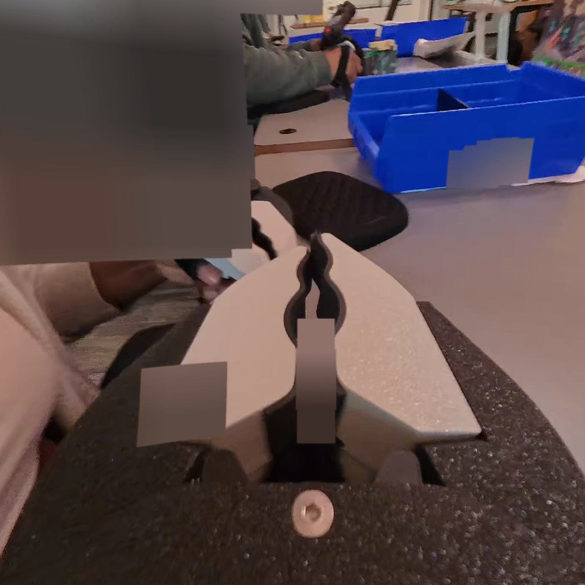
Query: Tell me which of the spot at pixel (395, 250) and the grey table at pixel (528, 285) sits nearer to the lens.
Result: Should be the grey table at pixel (528, 285).
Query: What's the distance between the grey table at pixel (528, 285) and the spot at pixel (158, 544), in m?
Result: Approximately 0.338 meters.
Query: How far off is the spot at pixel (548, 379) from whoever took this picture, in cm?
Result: Approximately 22.8 centimeters.
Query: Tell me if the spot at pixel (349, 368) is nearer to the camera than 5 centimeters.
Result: no
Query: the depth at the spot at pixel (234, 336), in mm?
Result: It's roughly 86 millimeters from the lens.
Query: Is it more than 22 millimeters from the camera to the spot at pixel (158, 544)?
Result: yes
